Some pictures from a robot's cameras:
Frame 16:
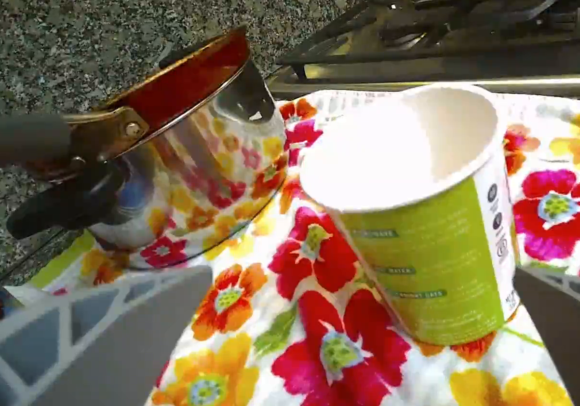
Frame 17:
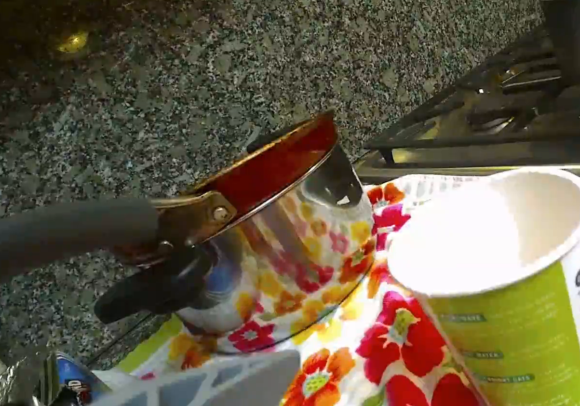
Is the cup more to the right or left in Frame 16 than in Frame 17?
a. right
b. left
b
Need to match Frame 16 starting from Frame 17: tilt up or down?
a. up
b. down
b
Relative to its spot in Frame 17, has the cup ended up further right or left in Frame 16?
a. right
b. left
b
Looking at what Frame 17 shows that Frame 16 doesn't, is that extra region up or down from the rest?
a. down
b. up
b
